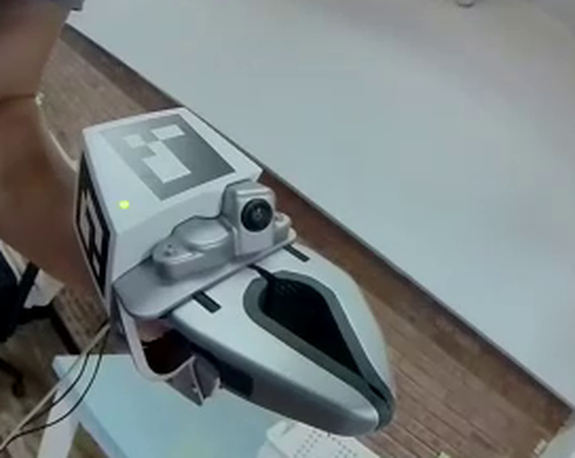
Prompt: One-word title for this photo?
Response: Gripper

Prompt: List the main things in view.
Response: Gripper device, camera lens, square markers, arm, cables, wood floor

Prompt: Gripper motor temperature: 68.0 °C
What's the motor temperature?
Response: 68.0 °C

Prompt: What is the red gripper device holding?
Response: Nothing; the device is silver and white.

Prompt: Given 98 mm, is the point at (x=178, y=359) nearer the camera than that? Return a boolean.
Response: false

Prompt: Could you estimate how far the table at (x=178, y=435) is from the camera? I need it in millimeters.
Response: Around 649 mm.

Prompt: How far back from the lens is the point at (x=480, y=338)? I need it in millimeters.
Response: Depth: 1015 mm.

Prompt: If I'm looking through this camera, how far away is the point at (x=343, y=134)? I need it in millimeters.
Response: Close to 1364 mm.

